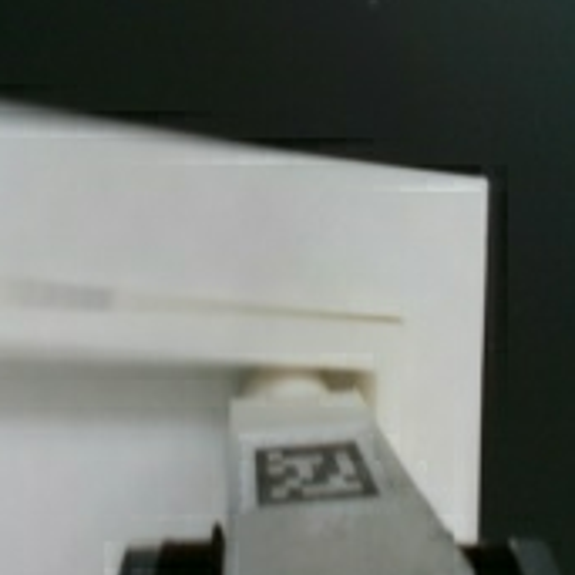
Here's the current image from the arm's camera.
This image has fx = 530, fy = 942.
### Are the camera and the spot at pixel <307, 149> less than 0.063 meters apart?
no

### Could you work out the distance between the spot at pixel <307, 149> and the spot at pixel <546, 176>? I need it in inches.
approximately 3 inches

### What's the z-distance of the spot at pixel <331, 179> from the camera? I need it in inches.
approximately 5 inches

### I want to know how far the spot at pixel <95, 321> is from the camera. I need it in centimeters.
approximately 12 centimeters

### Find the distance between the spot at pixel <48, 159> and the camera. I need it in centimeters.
approximately 12 centimeters

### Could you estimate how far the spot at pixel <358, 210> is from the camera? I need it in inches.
approximately 5 inches

